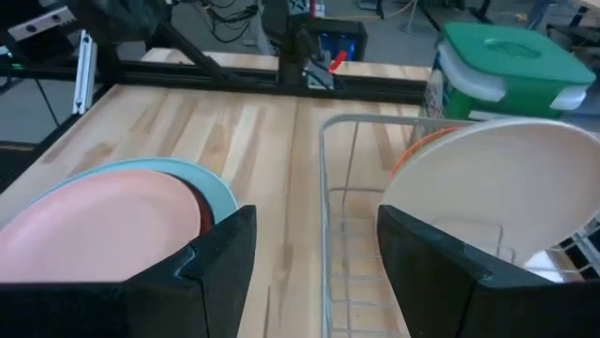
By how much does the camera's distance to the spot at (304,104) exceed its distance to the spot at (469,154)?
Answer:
The spot at (304,104) is farther by 34.9 cm.
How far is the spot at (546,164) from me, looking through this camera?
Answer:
Roughly 25.3 cm from the viewpoint.
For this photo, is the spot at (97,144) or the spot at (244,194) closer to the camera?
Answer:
It looks like the spot at (244,194) is nearer.
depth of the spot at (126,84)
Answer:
The depth is 62.7 cm.
